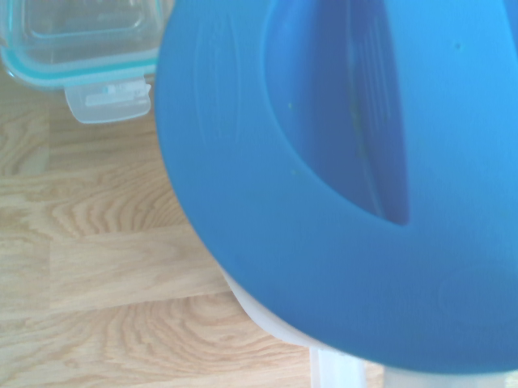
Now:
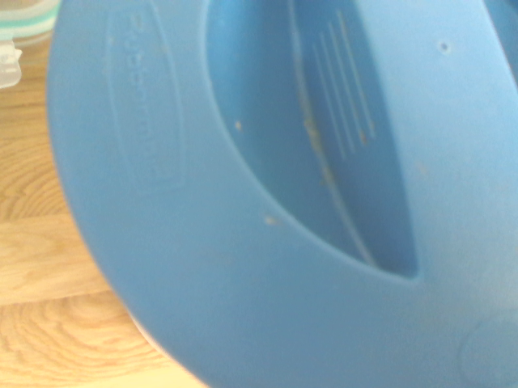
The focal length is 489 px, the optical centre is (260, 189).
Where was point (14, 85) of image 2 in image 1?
[145, 114]
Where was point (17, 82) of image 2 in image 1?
[147, 111]
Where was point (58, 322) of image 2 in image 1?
[181, 319]
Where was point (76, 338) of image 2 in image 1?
[196, 334]
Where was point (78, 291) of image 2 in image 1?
[198, 292]
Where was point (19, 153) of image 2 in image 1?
[149, 173]
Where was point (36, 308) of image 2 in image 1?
[163, 306]
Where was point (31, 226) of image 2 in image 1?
[159, 235]
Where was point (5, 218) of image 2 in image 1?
[139, 228]
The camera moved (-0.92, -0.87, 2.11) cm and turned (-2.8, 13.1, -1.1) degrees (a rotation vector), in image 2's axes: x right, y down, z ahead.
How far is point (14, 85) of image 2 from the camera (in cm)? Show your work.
In image 1: (145, 114)
Lens distortion: small
Corrected for the turn = (145, 114) rotated by (2.8, -13.1, 1.1) degrees = (18, 78)
Disparity in y = 78 - 85 = -7 px, too small to triangulate
Estimated depth ≈ 31.8 cm
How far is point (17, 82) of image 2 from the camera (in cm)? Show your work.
In image 1: (147, 111)
Lens distortion: small
Corrected for the turn = (147, 111) rotated by (2.8, -13.1, 1.1) degrees = (20, 75)
Disparity in y = 75 - 82 = -7 px, too small to triangulate
Estimated depth ≈ 30.7 cm
